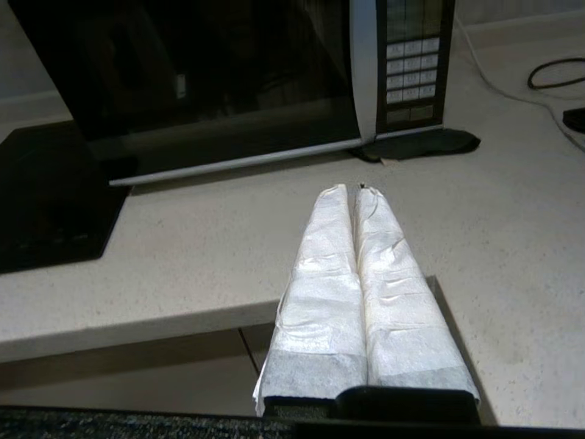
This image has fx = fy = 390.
How far back from the lens is the microwave at (x=223, y=80) (inches)?

approx. 19.1 inches

Taking depth into account, what's the distance between the microwave at (x=223, y=80) and point (x=434, y=275) (inches)?

approx. 13.3 inches

Which of point (x=566, y=333) and point (x=185, y=299) is at the front, depth-wise?

point (x=566, y=333)

Am I right that point (x=69, y=253) is closer to the camera than point (x=553, y=216), or not?

no

